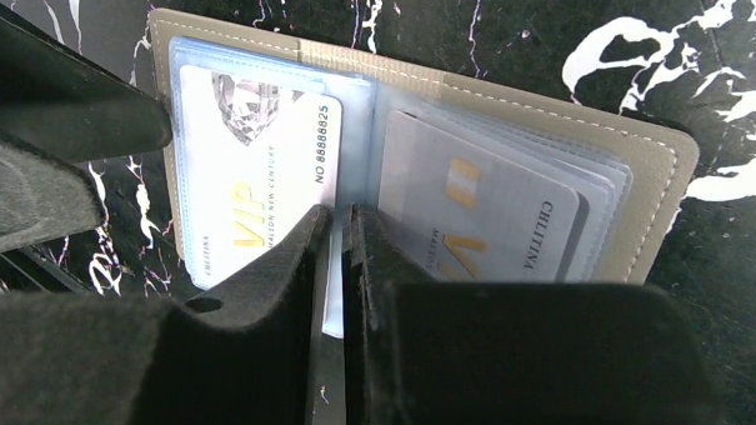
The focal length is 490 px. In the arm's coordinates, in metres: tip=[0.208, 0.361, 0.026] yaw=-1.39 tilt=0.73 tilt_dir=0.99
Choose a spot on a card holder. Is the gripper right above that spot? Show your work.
Card holder: at (616, 168)
Where the gripper would land: (339, 210)
Gap right in the image: about 0.071 m
Gap up in the image: about 0.028 m
Image right, in the arm's axes = (cos(yaw), sin(yaw)) = (cos(-1.39), sin(-1.39)) = (0.180, -0.984)
Image up, in the arm's axes = (-sin(yaw), cos(yaw)) = (0.984, 0.180)
Move = gap right * image right + gap up * image up = 0.071 * (0.180, -0.984) + 0.028 * (0.984, 0.180) = (0.040, -0.065) m
New position = tip + move = (0.208, 0.361) + (0.040, -0.065) = (0.248, 0.296) m
Length of the move = sqrt(0.040^2 + (-0.065)^2) = 0.076 m
Lined up (within 0.02 m)? 0.076 >= 0.02, so no
